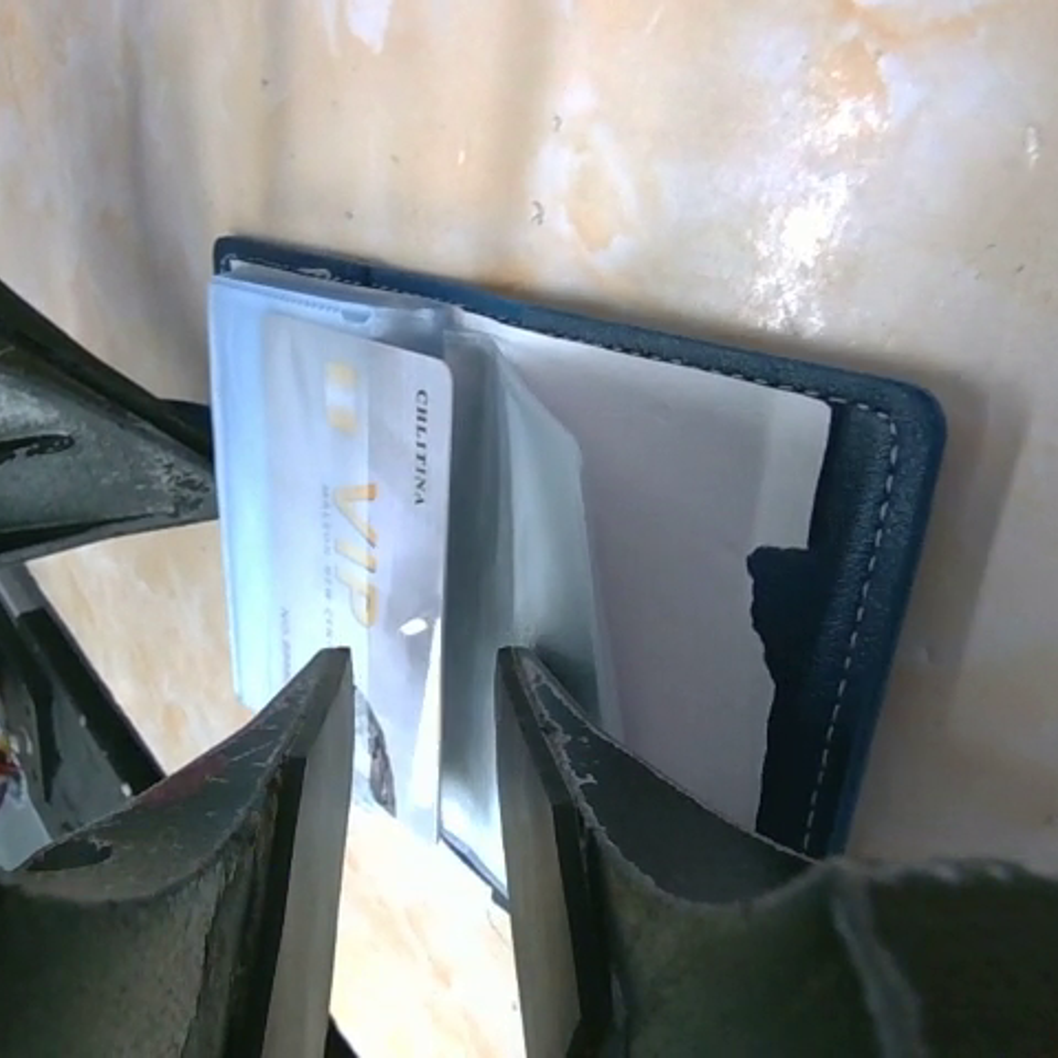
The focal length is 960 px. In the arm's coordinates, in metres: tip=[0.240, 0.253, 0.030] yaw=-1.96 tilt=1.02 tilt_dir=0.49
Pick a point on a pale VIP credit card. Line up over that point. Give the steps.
Pale VIP credit card: at (349, 494)
Where the gripper would land: (457, 656)
Gap right in the image ≈ -0.025 m
Gap up in the image ≈ 0.022 m
Image right, in the arm's axes = (cos(yaw), sin(yaw)) = (cos(-1.96), sin(-1.96)) = (-0.379, -0.925)
Image up, in the arm's axes = (-sin(yaw), cos(yaw)) = (0.925, -0.379)
Move = gap right × image right + gap up × image up = -0.025 × (-0.379, -0.925) + 0.022 × (0.925, -0.379) = (0.030, 0.015) m
New position = tip + move = (0.240, 0.253) + (0.030, 0.015) = (0.270, 0.268) m
Length of the move = √(0.030² + 0.015²) = 0.034 m
Already lined up (within 0.02 m)? 0.034 ≥ 0.02, so no
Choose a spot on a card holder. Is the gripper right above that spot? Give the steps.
Card holder: at (836, 585)
Where the gripper would land: (457, 656)
Gap right in the image ≈ 0.058 m
Gap up in the image ≈ 0.027 m
Image right, in the arm's axes = (cos(yaw), sin(yaw)) = (cos(-1.96), sin(-1.96)) = (-0.379, -0.925)
Image up, in the arm's axes = (-sin(yaw), cos(yaw)) = (0.925, -0.379)
Move = gap right × image right + gap up × image up = 0.058 × (-0.379, -0.925) + 0.027 × (0.925, -0.379) = (0.003, -0.064) m
New position = tip + move = (0.240, 0.253) + (0.003, -0.064) = (0.243, 0.189) m
Length of the move = √(0.003² + (-0.064)²) = 0.064 m
Lined up (within 0.02 m)? 0.064 ≥ 0.02, so no
